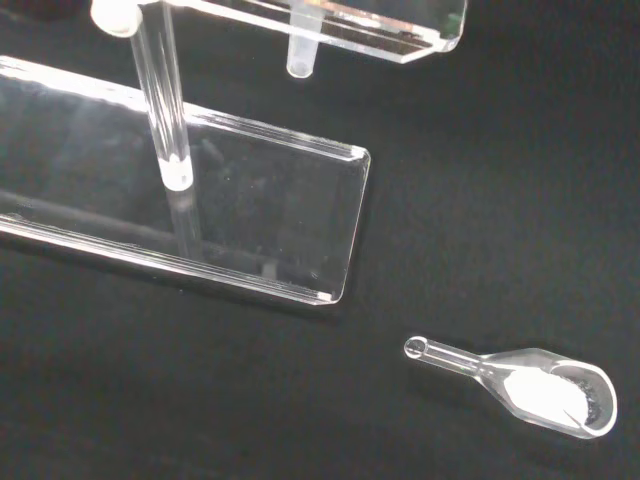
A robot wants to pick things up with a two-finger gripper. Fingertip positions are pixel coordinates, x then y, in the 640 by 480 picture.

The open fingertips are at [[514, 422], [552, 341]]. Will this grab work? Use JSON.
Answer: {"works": true}

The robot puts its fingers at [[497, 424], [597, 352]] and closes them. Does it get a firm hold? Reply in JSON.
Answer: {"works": false, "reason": "slips"}

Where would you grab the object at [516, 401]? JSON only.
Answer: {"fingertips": [[524, 428], [546, 337]]}

